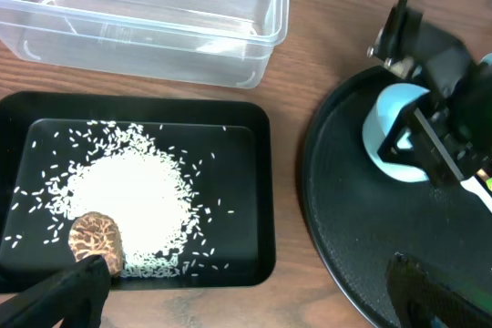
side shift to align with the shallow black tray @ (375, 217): Right: 14 cm
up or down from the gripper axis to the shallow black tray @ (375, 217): Down
